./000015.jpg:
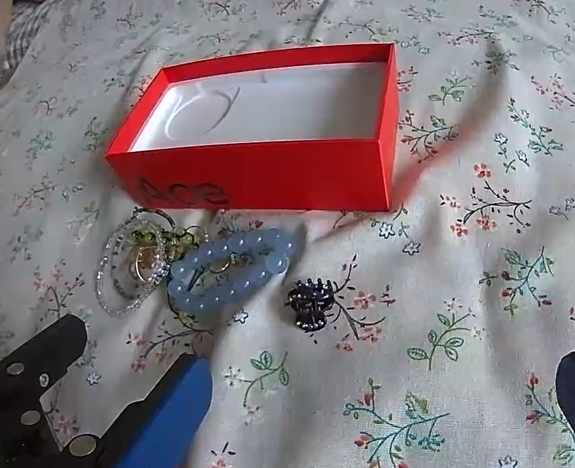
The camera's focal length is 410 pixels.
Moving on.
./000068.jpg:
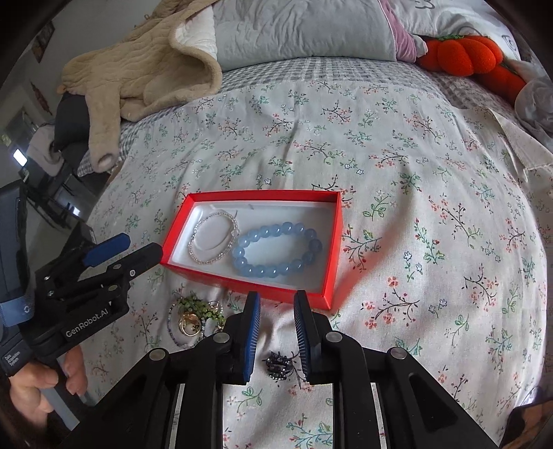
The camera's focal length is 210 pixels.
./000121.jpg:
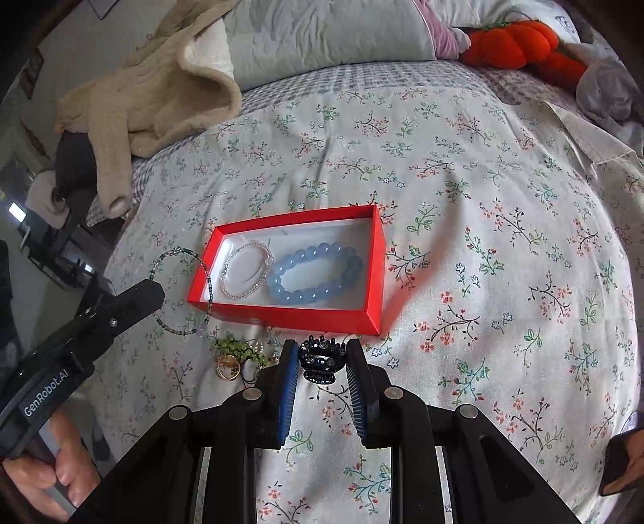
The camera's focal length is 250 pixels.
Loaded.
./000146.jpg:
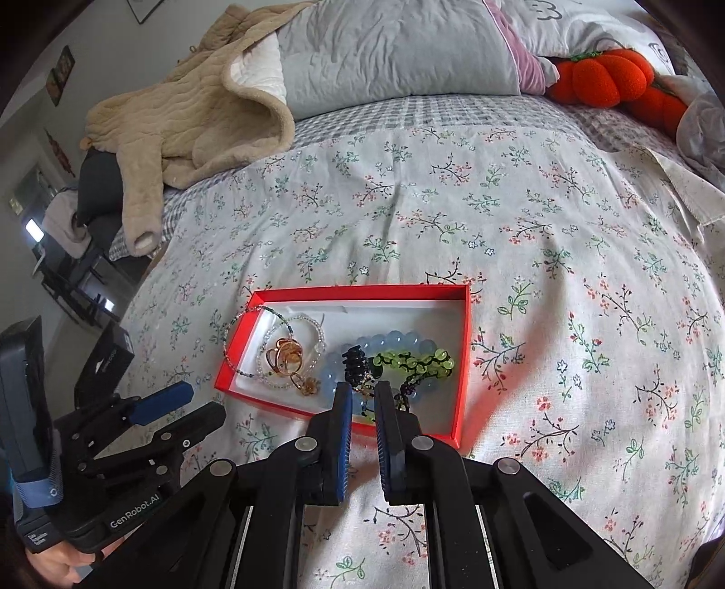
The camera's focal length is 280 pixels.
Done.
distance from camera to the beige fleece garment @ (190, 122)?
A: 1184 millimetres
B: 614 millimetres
B
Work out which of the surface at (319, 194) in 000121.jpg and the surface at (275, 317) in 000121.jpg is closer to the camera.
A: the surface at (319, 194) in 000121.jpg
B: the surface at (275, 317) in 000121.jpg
B
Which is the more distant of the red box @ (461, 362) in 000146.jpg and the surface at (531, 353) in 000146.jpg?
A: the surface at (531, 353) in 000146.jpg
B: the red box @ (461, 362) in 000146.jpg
A
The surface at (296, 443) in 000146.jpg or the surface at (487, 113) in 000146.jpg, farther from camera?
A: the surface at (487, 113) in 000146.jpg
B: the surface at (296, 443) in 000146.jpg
A
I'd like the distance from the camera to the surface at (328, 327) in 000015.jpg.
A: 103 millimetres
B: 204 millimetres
B
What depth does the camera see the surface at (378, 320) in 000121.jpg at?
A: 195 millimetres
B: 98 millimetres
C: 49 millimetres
A
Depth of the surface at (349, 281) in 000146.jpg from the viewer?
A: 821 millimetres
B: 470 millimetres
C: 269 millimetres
C
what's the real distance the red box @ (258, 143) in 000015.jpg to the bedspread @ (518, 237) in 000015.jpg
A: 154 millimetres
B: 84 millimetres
A
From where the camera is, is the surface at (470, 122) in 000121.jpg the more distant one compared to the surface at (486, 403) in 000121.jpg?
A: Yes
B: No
A
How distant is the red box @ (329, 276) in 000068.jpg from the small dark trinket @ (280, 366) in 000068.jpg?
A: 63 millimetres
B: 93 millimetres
B
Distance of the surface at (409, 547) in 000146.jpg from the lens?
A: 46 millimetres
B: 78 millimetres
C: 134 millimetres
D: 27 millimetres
C
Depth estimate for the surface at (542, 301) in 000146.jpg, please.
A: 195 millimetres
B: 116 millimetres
A
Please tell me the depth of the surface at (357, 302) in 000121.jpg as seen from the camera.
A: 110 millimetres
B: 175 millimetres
B
